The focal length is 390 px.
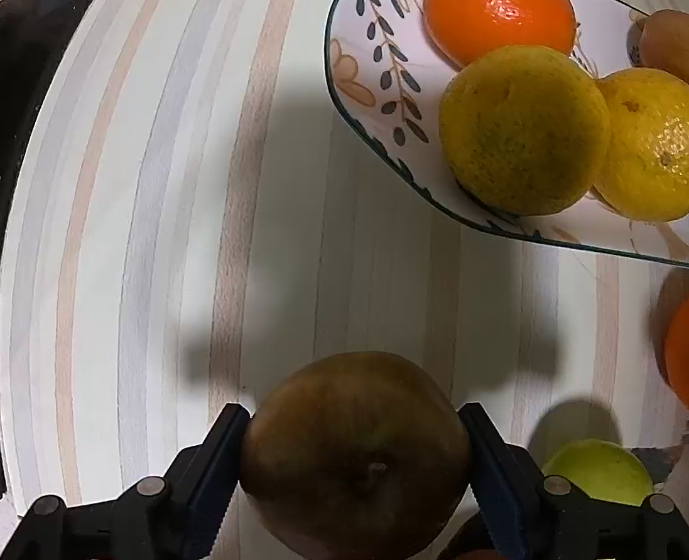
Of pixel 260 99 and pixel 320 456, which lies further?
pixel 260 99

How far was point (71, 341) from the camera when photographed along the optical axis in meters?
0.142

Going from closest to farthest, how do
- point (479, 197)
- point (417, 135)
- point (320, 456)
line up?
point (320, 456), point (479, 197), point (417, 135)

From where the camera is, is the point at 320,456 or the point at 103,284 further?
the point at 103,284

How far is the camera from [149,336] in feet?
0.467

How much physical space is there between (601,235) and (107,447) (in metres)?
0.224

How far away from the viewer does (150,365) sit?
0.462 feet

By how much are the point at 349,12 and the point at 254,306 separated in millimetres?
127

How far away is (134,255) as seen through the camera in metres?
0.146

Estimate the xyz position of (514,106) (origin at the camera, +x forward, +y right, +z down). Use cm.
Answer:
(9.0, 4.6, -4.8)

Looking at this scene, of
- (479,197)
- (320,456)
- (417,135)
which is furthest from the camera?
(417,135)

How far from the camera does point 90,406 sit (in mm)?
139

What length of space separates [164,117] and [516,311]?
0.176 metres

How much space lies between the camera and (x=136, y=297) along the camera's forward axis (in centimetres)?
14.4

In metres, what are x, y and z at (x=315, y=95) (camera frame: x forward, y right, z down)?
(0.154, -0.013, -0.081)

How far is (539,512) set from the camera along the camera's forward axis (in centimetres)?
6.3

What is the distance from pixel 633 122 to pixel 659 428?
145 mm

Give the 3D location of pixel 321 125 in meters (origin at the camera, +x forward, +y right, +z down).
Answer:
(0.152, -0.010, -0.065)

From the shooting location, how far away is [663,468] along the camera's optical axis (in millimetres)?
130

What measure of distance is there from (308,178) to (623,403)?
0.171m

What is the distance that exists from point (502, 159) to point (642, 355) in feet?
0.404

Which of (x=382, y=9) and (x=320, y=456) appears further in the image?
(x=382, y=9)

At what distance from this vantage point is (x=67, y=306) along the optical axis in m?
0.144
